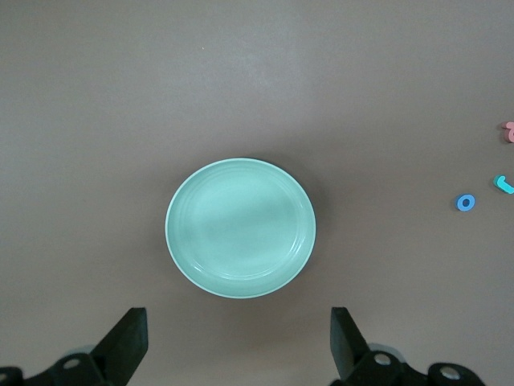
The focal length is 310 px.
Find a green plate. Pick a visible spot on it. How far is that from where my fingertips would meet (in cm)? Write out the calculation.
Where the fingertips would meet: at (239, 314), depth ≈ 16.4 cm
Green plate: at (242, 221), depth ≈ 43.0 cm
Forward = object depth − fingertip depth = 43.0 − 16.4 = 26.6 cm
Right of the fingertips ≈ -1.4 cm
Down from the fingertips ≈ -2.8 cm
Total distance = √(forward² + right² + down²) = √(26.6² + (-1.4)² + (-2.8)²) = 26.8 cm
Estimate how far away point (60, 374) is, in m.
0.098
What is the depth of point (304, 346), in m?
0.494
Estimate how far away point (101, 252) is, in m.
0.437
